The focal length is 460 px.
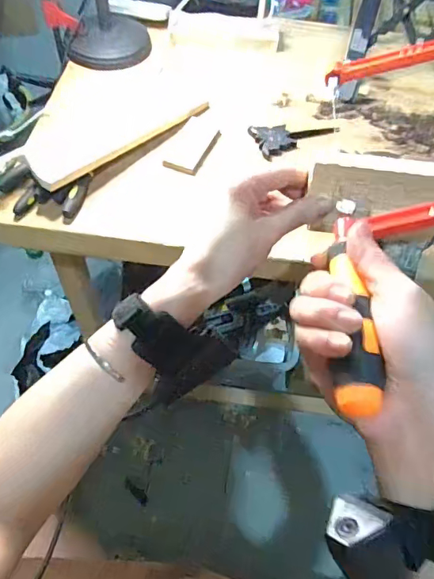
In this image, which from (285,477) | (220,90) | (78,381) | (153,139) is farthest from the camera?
(285,477)

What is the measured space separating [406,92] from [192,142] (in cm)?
29.2

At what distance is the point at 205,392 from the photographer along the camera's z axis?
964 mm

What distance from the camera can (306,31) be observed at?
635mm

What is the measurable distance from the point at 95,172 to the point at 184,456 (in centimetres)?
63.9

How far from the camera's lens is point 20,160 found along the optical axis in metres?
0.443

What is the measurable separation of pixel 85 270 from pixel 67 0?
1.026 feet

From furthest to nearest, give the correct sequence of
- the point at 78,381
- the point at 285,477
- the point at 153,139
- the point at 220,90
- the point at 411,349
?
the point at 285,477, the point at 220,90, the point at 153,139, the point at 78,381, the point at 411,349

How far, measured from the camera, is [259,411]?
0.952 m

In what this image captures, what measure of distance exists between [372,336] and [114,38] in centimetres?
54.9

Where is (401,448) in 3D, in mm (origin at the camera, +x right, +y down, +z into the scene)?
(97, 84, 234)

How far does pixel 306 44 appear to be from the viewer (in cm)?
62.7

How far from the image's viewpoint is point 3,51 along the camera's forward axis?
4.710 feet

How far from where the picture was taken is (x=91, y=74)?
1.856ft

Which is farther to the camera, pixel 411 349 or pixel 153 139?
pixel 153 139

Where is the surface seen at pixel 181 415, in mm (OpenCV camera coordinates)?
(-73, 264, 946)

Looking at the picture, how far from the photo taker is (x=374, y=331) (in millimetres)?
238

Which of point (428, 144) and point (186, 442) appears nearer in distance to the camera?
point (428, 144)

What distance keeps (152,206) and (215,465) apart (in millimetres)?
617

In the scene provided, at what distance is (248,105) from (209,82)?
0.059m

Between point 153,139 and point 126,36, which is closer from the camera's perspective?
point 153,139

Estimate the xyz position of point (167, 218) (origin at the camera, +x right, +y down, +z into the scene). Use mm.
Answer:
(-51, -73, 494)

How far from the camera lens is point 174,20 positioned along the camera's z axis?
2.046 ft
